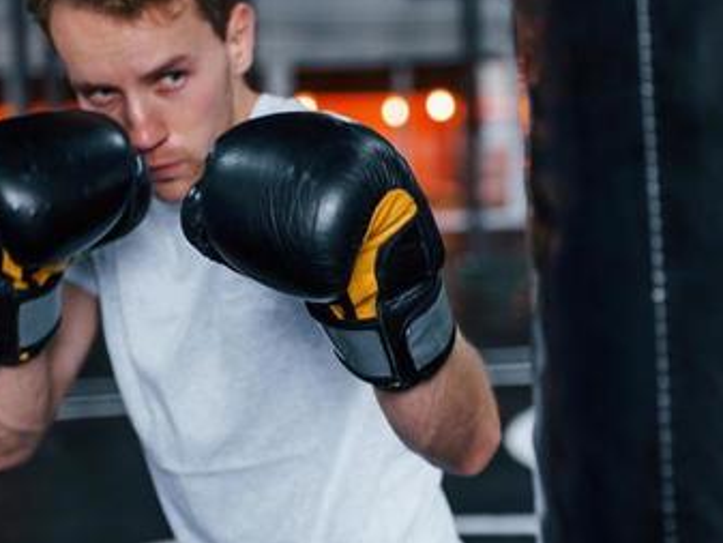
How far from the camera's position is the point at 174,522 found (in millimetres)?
1778

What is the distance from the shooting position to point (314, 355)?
1636 millimetres

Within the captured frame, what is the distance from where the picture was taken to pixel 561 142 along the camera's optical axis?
973mm

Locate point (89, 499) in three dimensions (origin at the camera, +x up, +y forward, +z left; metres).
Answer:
(-0.85, 5.11, 1.01)

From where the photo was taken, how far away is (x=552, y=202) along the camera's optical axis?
989 mm

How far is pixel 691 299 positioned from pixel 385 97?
16825 mm

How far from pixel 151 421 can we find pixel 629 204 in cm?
95

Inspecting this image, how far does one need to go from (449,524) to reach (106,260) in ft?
1.82

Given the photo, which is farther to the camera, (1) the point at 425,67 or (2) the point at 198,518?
(1) the point at 425,67

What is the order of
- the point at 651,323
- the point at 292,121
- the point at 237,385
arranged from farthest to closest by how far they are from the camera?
the point at 237,385 → the point at 292,121 → the point at 651,323

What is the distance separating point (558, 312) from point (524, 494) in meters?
4.01

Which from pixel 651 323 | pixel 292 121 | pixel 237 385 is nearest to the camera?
pixel 651 323

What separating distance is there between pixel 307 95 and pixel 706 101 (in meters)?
16.1

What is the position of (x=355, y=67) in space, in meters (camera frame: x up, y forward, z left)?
(2.42, 16.33, 0.07)

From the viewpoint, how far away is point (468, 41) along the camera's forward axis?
12.7 meters

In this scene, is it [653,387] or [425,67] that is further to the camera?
[425,67]

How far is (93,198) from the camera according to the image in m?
1.54

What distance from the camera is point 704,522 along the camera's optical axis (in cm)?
89

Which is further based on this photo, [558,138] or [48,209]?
[48,209]

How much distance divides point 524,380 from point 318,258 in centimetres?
597

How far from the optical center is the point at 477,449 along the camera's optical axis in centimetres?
153

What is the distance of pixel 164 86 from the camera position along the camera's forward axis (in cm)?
160

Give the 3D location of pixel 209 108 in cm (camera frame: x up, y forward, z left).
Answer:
(19, 162, 18)
